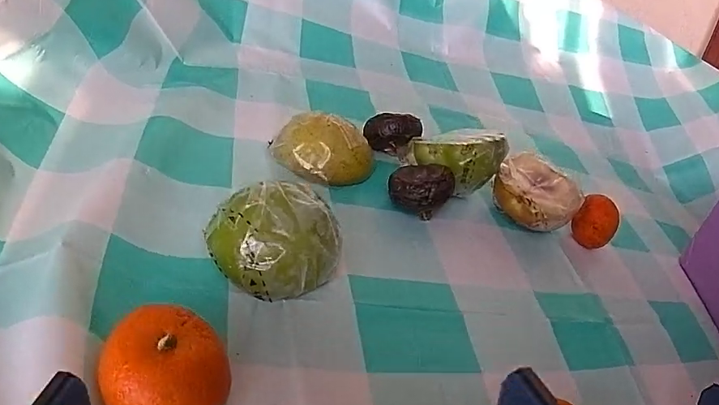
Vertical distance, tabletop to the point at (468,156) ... 3.7 cm
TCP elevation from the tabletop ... 5.0 cm
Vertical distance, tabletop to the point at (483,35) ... 4.7 cm
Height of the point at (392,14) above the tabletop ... 3.9 cm
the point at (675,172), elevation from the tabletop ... 1.9 cm
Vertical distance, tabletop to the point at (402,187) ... 1.7 cm
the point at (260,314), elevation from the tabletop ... 0.0 cm
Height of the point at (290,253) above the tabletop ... 2.1 cm
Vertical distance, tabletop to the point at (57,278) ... 1.5 cm
